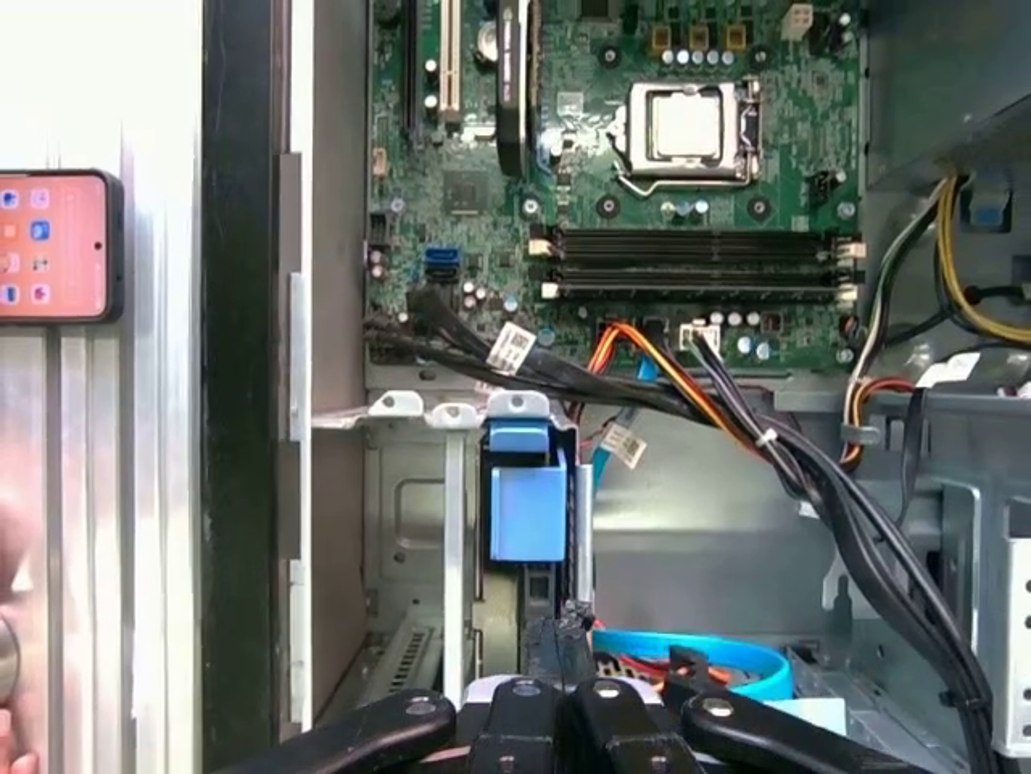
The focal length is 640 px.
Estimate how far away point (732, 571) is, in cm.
33.8
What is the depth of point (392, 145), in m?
0.318
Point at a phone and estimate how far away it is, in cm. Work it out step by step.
Pixel: (57, 247)
Edge pixels: (62, 170), (62, 321)
Size in pixels = 321 - 170 = 151 px
Physical size ≈ 7.8 cm
Distance from the camera = focal length * physical size / size in pixels = 640 * 7.8 / 151 = 33.1 cm
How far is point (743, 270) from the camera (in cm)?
31.1
